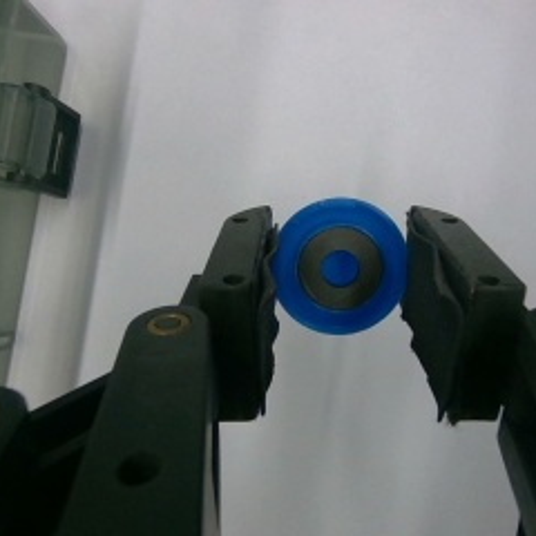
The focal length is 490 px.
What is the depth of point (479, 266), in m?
0.080
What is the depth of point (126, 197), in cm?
15.3
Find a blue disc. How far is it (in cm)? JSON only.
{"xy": [338, 264], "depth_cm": 9.5}
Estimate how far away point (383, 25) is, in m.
0.155
